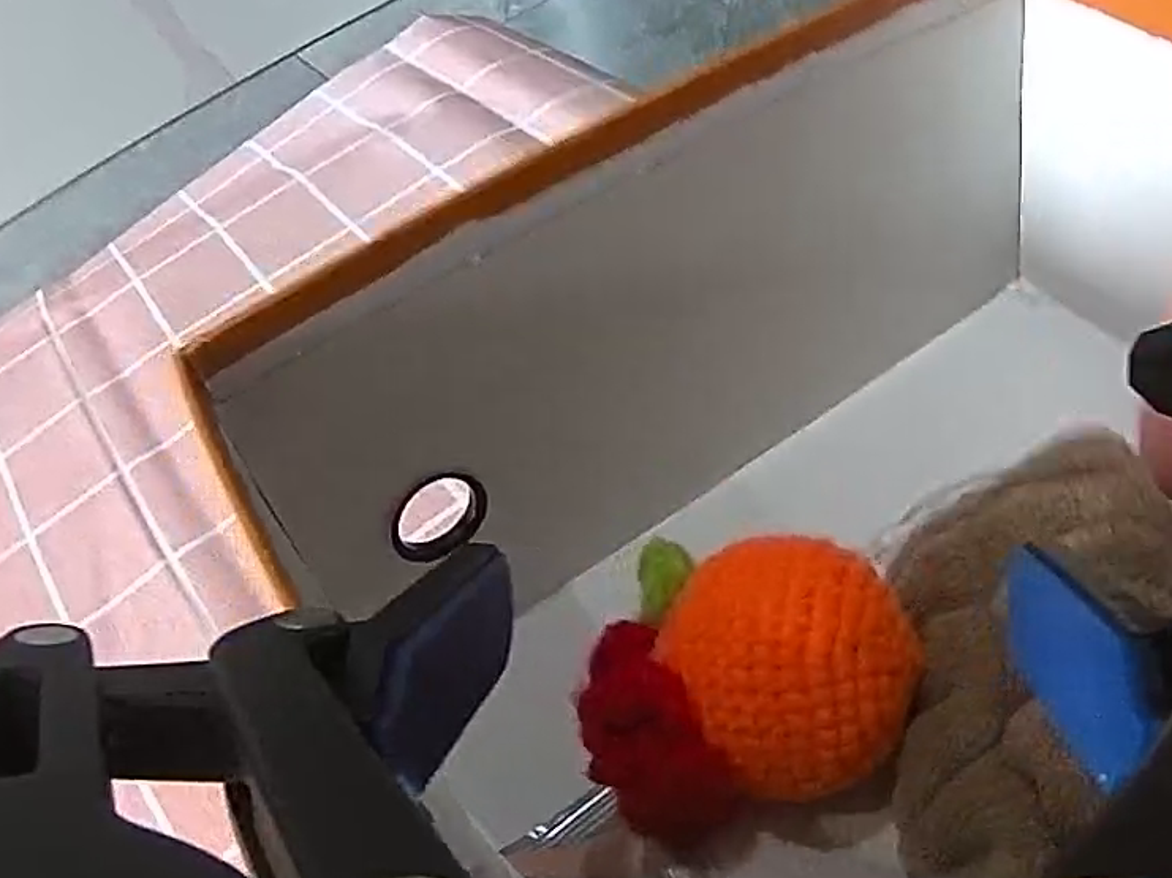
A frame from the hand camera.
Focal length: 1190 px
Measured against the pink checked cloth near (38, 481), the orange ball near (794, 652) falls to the right in the image.
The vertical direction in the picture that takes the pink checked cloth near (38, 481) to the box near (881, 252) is up.
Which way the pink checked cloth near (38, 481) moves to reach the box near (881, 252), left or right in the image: right.
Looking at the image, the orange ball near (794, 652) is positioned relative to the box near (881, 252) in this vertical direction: down.
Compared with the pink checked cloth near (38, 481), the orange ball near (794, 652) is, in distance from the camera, closer.
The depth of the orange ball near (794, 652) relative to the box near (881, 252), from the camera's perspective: closer.
